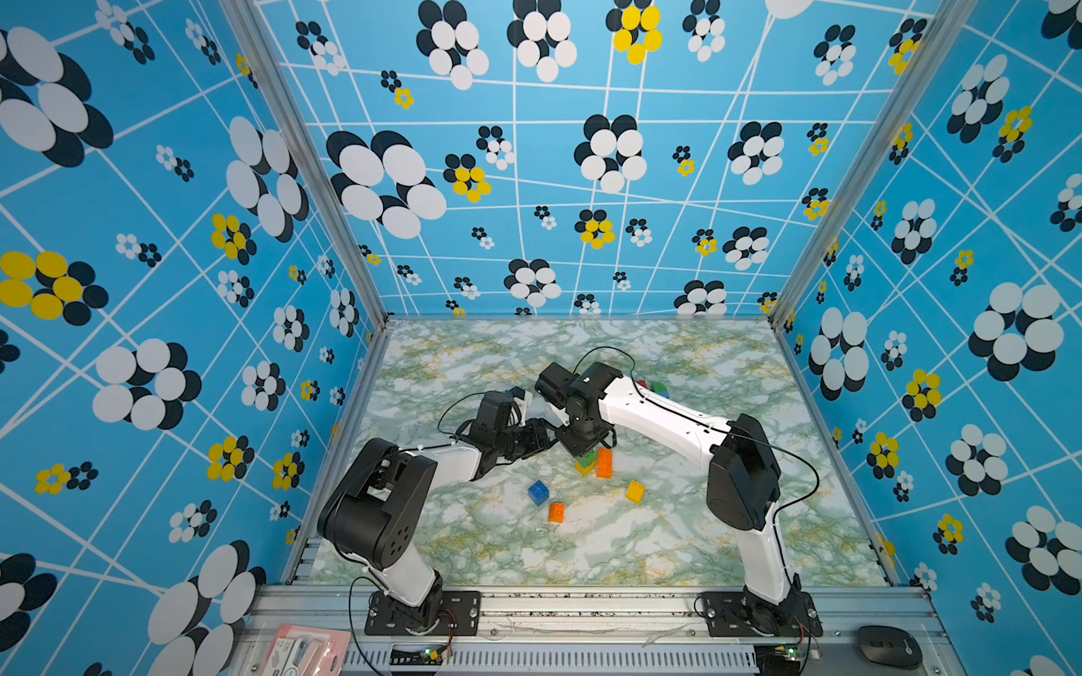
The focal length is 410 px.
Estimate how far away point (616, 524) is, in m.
0.86
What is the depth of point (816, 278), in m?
1.08
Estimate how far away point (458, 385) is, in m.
1.08
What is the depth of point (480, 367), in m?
1.12
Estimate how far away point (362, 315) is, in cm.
118.4
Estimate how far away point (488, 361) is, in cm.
112.9
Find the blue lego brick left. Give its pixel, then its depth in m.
(538, 493), 0.860 m
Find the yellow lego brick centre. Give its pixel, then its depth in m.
(636, 491), 0.884 m
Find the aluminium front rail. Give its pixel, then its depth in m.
(641, 630), 0.739 m
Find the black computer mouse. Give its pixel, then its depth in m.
(883, 645), 0.701 m
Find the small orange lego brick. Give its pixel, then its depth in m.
(557, 511), 0.849 m
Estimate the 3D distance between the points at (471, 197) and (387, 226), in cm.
23.4
